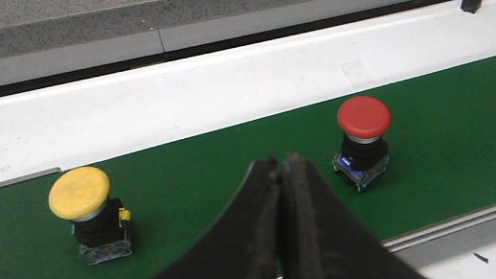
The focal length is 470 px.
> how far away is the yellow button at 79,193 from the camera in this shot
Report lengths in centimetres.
About 30.7 cm
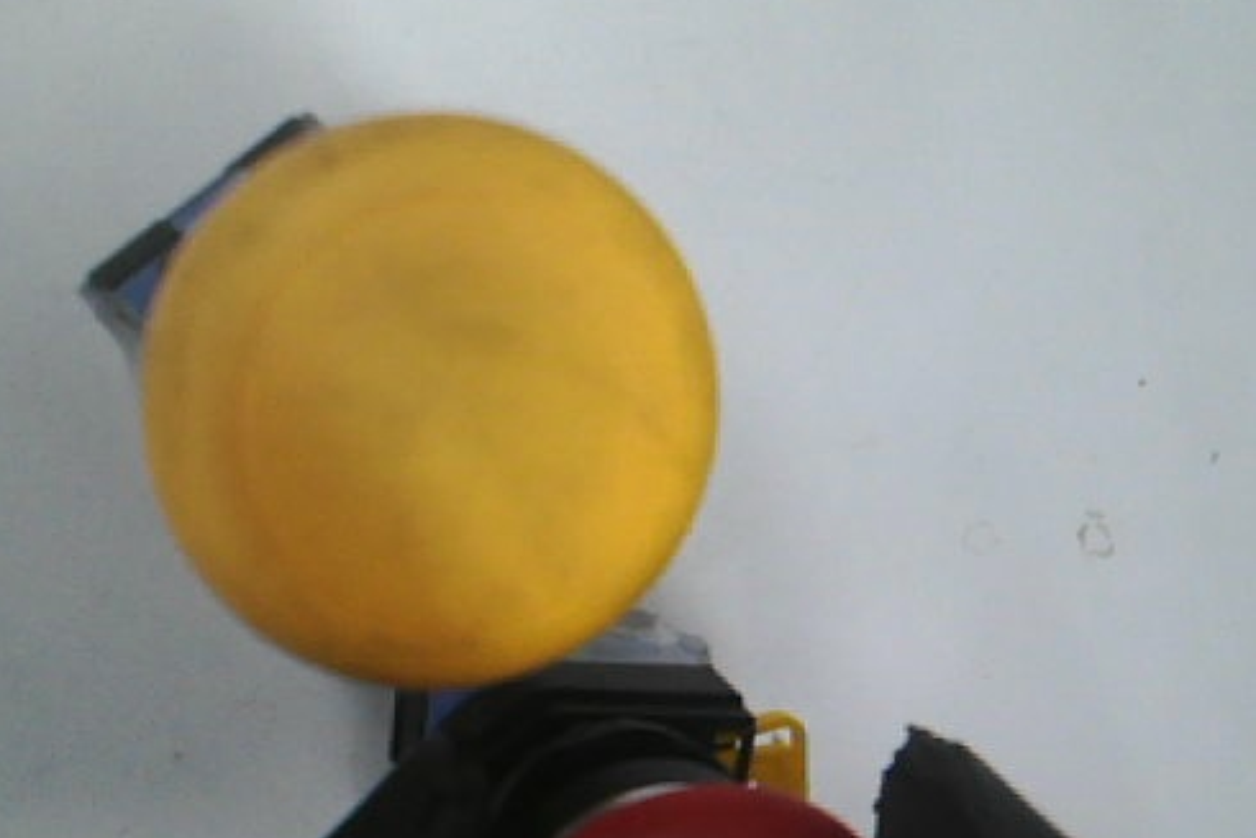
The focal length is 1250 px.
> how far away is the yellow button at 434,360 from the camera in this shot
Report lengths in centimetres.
About 8.0 cm
